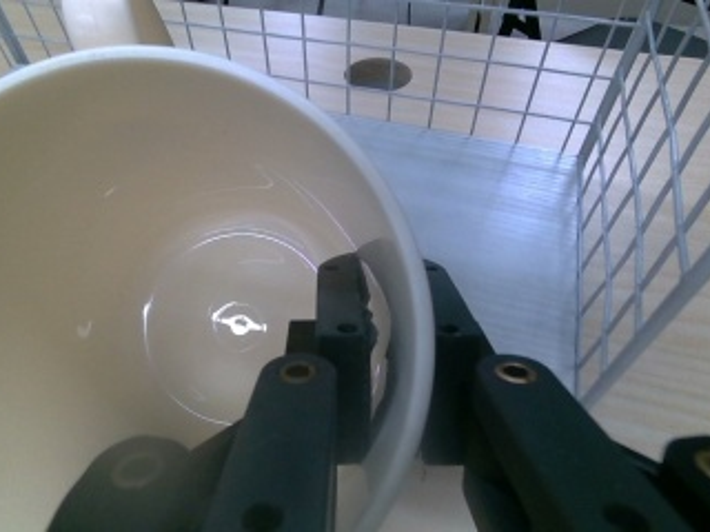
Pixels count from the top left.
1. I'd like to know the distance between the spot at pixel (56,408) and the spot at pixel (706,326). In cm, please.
25.4 cm or so.
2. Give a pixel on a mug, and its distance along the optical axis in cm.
(132,275), 16.2 cm
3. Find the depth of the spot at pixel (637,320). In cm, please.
It's 14.0 cm away.
